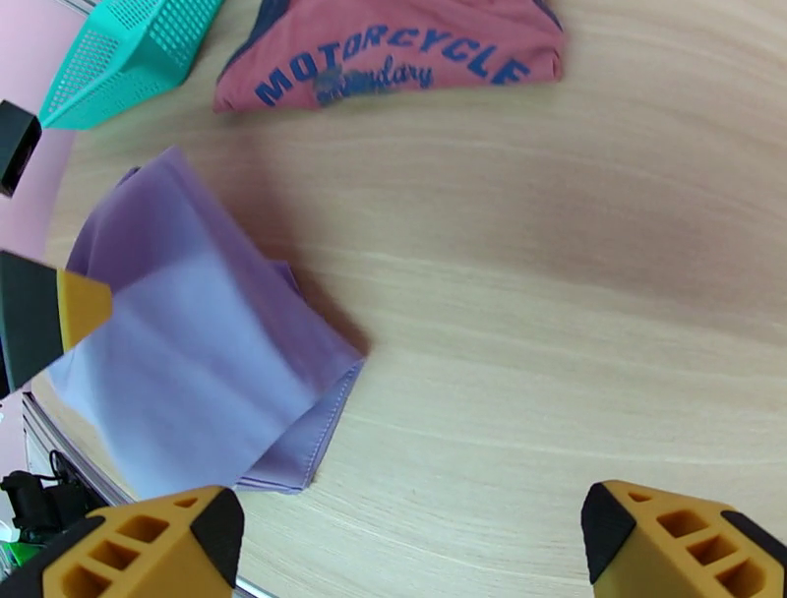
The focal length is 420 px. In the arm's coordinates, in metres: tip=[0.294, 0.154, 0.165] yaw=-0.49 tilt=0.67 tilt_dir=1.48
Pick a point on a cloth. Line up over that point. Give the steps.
Cloth: at (214, 379)
Spot straight below the gripper: (488, 424)
Offset right in the picture: about -0.150 m
Offset up in the picture: about 0.026 m
Picture right, in the arm's axes = (cos(yaw), sin(yaw)) = (cos(-0.49), sin(-0.49)) = (0.882, -0.471)
Picture up, in the arm's axes = (-sin(yaw), cos(yaw)) = (0.471, 0.882)
Move = offset right * picture right + offset up * picture up = -0.150 * (0.882, -0.471) + 0.026 * (0.471, 0.882) = (-0.120, 0.094) m
Target = tip + move = (0.294, 0.154) + (-0.120, 0.094) = (0.174, 0.248) m
Distance to move = sqrt((-0.120)^2 + 0.094^2) = 0.152 m
Lined up before the move (within 0.02 m)? 0.152 >= 0.02, so no
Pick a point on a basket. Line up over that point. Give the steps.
Basket: at (132, 52)
Spot straight below the gripper: (488, 424)
Offset right in the picture: about -0.286 m
Offset up in the picture: about 0.315 m
Picture right, in the arm's axes = (cos(yaw), sin(yaw)) = (cos(-0.49), sin(-0.49)) = (0.882, -0.471)
Picture up, in the arm's axes = (-sin(yaw), cos(yaw)) = (0.471, 0.882)
Move = offset right * picture right + offset up * picture up = -0.286 * (0.882, -0.471) + 0.315 * (0.471, 0.882) = (-0.104, 0.413) m
Target = tip + move = (0.294, 0.154) + (-0.104, 0.413) = (0.190, 0.567) m
Distance to move = sqrt((-0.104)^2 + 0.413^2) = 0.426 m
Lined up before the move (within 0.02 m)? 0.426 >= 0.02, so no
